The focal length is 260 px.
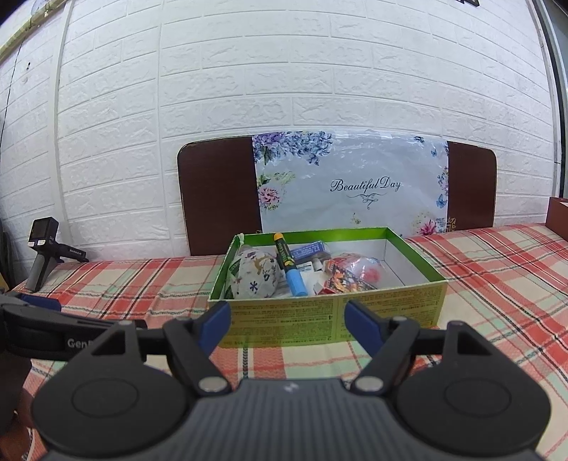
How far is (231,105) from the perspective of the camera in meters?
0.498

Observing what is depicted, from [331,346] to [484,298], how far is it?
0.860 ft

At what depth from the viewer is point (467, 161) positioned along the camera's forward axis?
573mm

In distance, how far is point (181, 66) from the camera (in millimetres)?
450

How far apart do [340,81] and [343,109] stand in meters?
0.070

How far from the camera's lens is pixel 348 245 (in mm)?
466

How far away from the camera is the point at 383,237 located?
46.6 centimetres

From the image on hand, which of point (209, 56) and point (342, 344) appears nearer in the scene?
point (342, 344)

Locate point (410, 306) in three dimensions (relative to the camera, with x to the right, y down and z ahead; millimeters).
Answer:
(137, 71, 277)

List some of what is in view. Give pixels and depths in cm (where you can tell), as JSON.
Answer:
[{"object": "small blue pack", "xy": [309, 250], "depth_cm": 39.8}, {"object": "patterned cloth pouch", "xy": [256, 275], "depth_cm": 30.5}, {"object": "grip", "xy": [44, 251]}, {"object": "blue-capped marker", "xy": [289, 264], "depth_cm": 32.3}, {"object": "green open box", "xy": [334, 316], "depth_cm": 27.4}]

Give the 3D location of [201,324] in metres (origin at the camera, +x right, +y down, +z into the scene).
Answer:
(-0.037, 0.033, 0.101)

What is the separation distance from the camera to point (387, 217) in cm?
59.1

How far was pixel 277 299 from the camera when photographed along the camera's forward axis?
0.263 metres

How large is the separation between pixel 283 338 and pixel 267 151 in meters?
0.380

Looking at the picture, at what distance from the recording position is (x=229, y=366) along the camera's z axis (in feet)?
0.847

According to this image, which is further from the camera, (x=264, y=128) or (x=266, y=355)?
(x=264, y=128)

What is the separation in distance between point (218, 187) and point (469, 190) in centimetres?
64.8

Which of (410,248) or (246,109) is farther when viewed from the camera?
(246,109)
